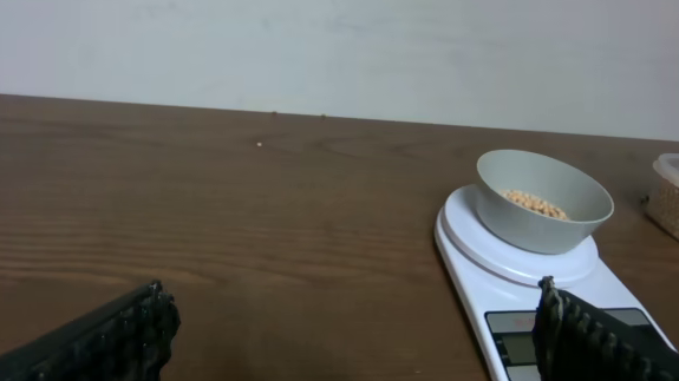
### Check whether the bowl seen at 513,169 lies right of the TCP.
yes

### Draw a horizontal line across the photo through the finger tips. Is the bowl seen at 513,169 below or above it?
above

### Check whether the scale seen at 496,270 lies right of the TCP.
yes

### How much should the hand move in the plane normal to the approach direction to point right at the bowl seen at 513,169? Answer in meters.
right: 0.159 m; down: 0.096 m

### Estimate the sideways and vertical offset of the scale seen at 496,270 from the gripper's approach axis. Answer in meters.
right: 0.113 m; down: 0.136 m

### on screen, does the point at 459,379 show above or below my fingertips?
below

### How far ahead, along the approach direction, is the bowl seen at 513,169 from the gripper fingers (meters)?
0.288 m

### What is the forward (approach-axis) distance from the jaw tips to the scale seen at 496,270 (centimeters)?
17.7 cm

